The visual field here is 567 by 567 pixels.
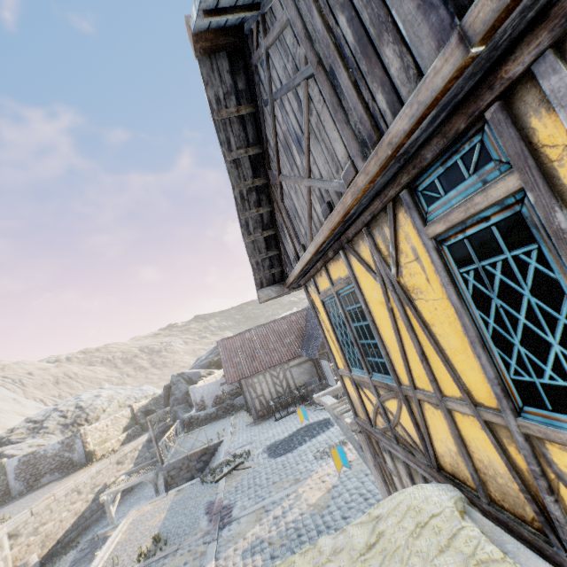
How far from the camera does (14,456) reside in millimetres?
26031

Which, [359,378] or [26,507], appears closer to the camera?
[359,378]

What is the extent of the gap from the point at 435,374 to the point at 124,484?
21.5m

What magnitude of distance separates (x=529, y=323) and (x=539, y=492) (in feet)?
4.06

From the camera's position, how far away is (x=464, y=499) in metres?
2.70

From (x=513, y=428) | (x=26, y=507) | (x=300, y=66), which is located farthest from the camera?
(x=26, y=507)

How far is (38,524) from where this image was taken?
18578 millimetres

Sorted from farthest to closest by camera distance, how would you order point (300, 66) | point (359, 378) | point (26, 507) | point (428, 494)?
point (26, 507) → point (359, 378) → point (428, 494) → point (300, 66)

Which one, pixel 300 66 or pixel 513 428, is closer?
pixel 513 428

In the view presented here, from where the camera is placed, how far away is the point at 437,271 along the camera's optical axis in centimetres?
212

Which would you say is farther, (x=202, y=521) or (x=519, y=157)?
(x=202, y=521)

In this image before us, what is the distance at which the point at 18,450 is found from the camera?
2681cm

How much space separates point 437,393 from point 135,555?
39.5ft

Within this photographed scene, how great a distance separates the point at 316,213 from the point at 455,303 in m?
1.83

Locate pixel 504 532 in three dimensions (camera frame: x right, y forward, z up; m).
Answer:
(1.74, 2.23, -1.96)

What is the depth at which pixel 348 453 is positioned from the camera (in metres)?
10.5

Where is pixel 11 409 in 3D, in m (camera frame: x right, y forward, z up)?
(-66.30, 69.00, -30.73)

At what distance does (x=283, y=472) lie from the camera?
10.9 meters

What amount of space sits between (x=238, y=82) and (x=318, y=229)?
236 centimetres

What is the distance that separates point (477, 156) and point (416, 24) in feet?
2.39

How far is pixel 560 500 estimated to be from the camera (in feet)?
5.95

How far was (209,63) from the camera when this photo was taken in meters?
3.64

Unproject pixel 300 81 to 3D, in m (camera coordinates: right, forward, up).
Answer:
(0.16, 2.60, 1.85)
